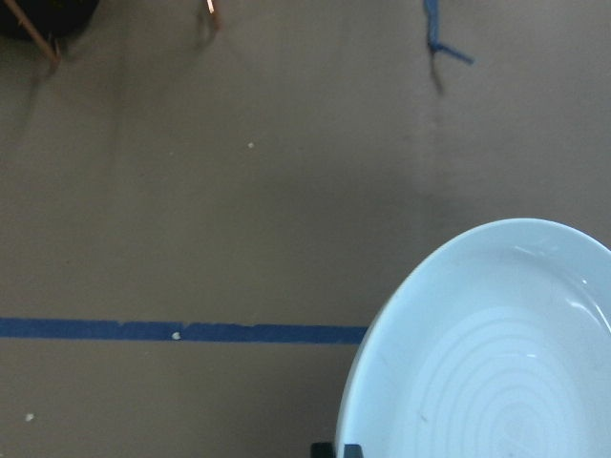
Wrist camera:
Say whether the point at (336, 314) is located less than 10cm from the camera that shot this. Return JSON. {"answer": false}
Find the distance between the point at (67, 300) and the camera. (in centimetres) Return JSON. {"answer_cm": 22.5}
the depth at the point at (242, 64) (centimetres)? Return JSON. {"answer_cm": 25.7}
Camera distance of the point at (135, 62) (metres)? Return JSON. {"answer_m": 0.247}
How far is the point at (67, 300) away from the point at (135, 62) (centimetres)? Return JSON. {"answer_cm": 13.4}
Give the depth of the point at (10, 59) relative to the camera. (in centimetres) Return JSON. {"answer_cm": 23.7}
